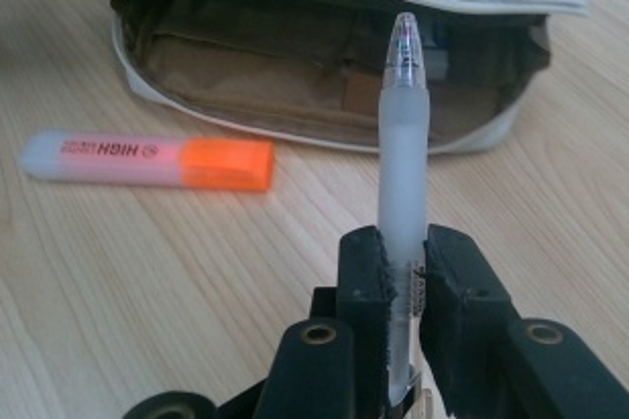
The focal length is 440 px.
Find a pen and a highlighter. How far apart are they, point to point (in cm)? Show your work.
Pen: at (404, 100), depth ≈ 9.1 cm
Highlighter: at (74, 157), depth ≈ 20.6 cm
Offset across the image ≈ 14.4 cm
Depth offset = 20.6 − 9.1 = 11.5 cm
Total distance = √(offset across the image² + depth offset²) = √(14.4² + 11.5²) = 18.4 cm
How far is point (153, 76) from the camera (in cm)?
23.4
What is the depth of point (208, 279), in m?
0.19
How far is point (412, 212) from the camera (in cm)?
9.1
